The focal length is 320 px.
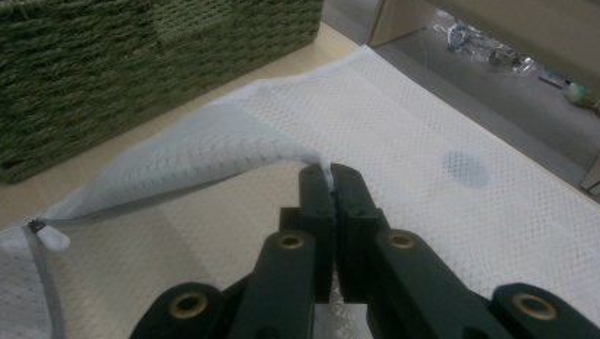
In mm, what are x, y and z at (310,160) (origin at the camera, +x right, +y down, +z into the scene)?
(4, -4, 130)

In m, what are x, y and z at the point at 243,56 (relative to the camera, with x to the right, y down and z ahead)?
(-0.060, -0.120, 0.335)

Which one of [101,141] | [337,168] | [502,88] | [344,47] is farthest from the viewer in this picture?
[502,88]

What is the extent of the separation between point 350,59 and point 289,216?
0.351m

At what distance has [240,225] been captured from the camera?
248mm

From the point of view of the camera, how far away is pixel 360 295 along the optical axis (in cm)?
8.1

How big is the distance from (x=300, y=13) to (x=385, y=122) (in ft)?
0.514

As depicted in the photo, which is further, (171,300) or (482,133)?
(482,133)

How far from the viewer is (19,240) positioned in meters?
0.209

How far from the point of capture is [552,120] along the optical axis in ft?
4.358

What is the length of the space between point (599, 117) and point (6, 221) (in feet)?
6.361

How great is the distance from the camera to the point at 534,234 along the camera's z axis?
281mm

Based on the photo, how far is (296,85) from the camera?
354 millimetres

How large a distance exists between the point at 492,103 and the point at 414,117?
1.221 m

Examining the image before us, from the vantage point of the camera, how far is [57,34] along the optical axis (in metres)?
0.205

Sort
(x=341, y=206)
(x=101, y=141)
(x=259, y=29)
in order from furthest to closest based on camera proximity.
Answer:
(x=259, y=29), (x=101, y=141), (x=341, y=206)

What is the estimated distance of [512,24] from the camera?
1.023 metres

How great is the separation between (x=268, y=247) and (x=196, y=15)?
0.857 feet

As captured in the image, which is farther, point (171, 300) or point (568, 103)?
point (568, 103)

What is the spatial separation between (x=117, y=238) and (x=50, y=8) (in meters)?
0.156

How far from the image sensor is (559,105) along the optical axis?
1.404 meters

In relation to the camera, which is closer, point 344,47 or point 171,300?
point 171,300

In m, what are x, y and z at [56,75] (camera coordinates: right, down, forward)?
(-0.170, -0.066, 0.219)
